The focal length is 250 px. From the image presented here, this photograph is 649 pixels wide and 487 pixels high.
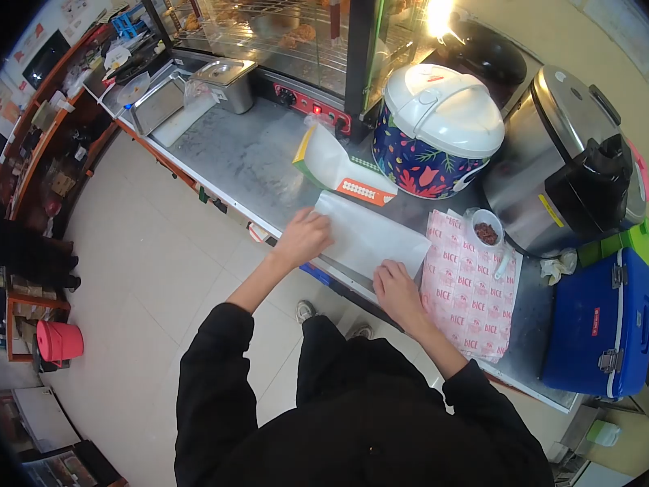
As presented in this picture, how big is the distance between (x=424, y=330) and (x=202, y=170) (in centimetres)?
61.2

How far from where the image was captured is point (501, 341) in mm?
416

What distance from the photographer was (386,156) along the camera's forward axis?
0.493 metres

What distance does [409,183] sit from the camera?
489mm

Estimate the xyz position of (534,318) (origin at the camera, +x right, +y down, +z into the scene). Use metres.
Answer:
(0.526, 0.190, 0.441)

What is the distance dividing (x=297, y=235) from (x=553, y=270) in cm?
65.3

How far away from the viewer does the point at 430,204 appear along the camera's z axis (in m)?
0.550

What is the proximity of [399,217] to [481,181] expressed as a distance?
230mm

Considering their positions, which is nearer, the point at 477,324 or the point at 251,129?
the point at 477,324

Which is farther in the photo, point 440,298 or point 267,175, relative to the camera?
point 267,175

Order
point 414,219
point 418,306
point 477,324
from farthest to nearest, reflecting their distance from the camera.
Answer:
point 414,219, point 477,324, point 418,306

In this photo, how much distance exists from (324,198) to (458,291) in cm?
34.6

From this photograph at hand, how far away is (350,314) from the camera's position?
4.371ft

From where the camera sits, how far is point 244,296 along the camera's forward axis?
37.5 centimetres

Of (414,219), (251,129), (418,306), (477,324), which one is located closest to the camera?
(418,306)

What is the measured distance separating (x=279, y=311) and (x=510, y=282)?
106.9 centimetres

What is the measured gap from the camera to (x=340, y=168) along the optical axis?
0.548m

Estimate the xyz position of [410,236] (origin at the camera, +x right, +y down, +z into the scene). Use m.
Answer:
(0.166, -0.014, 0.465)

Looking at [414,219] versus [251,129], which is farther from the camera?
[251,129]

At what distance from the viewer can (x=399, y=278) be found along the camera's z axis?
16.14 inches

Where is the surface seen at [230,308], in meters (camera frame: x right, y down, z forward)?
(-0.147, 0.100, 0.359)

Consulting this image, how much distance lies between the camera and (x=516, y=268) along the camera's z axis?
488 millimetres

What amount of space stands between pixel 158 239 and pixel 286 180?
164.6cm
